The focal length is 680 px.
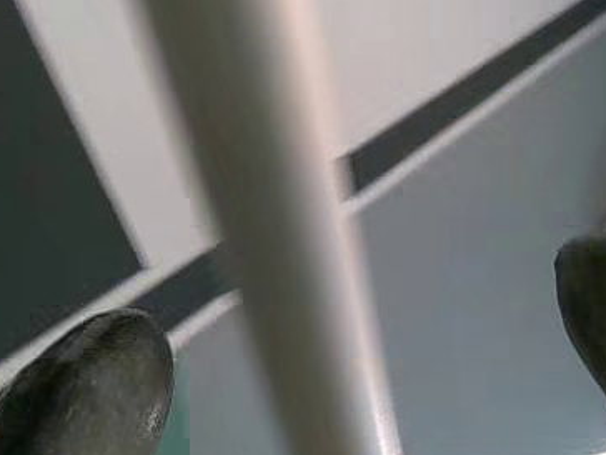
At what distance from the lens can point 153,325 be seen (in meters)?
0.101

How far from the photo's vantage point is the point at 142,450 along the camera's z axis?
0.087m

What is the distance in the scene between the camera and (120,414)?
8.0 centimetres

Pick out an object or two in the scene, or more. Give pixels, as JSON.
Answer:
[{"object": "white leg", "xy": [248, 210]}]

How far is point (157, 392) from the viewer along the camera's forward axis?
3.71 inches
